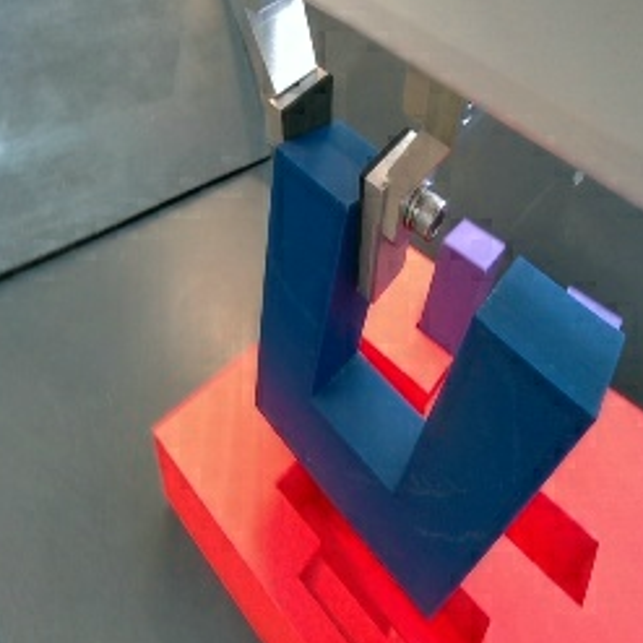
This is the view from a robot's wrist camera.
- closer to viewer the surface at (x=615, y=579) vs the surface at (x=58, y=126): surface at (x=615, y=579)
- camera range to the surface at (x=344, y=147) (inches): 5.2
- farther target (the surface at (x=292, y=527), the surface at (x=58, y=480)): surface at (x=58, y=480)
